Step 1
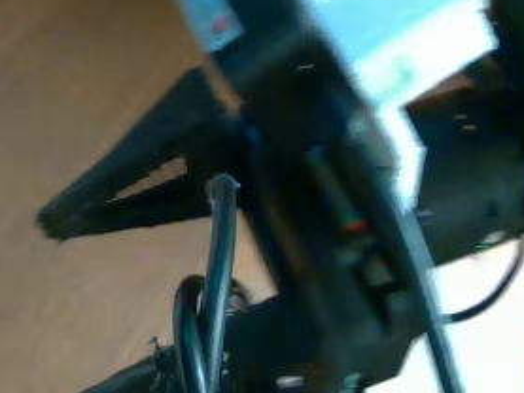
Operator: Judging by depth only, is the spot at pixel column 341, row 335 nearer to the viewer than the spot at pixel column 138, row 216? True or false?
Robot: true
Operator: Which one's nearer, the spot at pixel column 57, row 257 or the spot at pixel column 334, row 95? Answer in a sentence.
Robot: Weighing the spot at pixel column 57, row 257 against the spot at pixel column 334, row 95 for camera distance, the nearer is the spot at pixel column 334, row 95.
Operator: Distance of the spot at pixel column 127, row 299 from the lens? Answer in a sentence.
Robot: The spot at pixel column 127, row 299 lies at roughly 488 millimeters from the camera.
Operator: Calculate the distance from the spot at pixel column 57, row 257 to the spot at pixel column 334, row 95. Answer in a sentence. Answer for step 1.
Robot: The spot at pixel column 334, row 95 lies at a distance from the spot at pixel column 57, row 257 of about 403 millimeters.
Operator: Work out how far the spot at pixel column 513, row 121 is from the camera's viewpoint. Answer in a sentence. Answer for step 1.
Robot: Looking through the camera, the spot at pixel column 513, row 121 is about 197 millimeters away.
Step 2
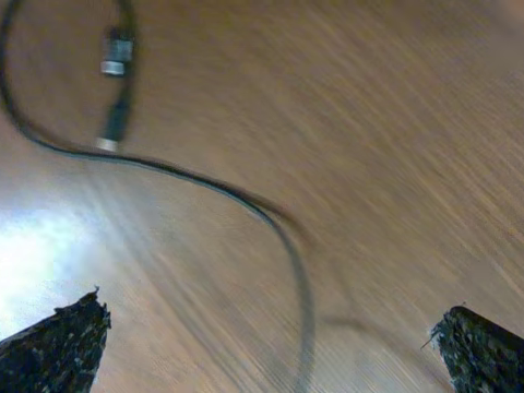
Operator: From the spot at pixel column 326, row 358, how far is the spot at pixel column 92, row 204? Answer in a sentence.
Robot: The estimated distance from the spot at pixel column 92, row 204 to the spot at pixel column 326, row 358 is 184 millimeters.
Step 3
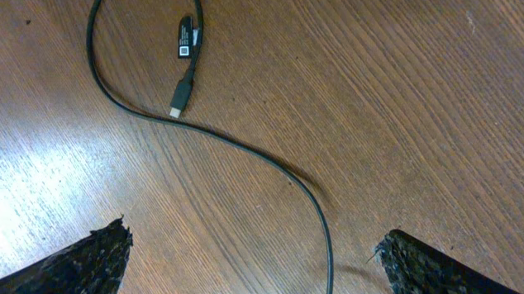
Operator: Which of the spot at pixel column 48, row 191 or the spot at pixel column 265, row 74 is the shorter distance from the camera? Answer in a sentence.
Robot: Between the spot at pixel column 48, row 191 and the spot at pixel column 265, row 74, the one closer to the camera is the spot at pixel column 265, row 74.
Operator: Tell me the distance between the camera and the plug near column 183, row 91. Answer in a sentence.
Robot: Relative to the camera, the plug near column 183, row 91 sits at a depth of 224 millimeters.
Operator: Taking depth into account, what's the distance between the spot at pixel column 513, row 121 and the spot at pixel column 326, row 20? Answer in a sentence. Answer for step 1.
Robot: In the real scene, the spot at pixel column 513, row 121 and the spot at pixel column 326, row 20 are separated by 95 millimeters, point to point.
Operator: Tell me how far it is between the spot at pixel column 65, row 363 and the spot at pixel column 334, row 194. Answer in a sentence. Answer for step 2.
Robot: The spot at pixel column 65, row 363 and the spot at pixel column 334, row 194 sit about 163 millimeters from each other.
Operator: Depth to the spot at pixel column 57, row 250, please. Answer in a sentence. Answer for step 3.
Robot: Along the camera's viewing axis, the spot at pixel column 57, row 250 is 252 millimeters out.
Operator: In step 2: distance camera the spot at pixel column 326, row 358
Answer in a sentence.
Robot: Seen from the camera, the spot at pixel column 326, row 358 lies at a depth of 212 millimeters.
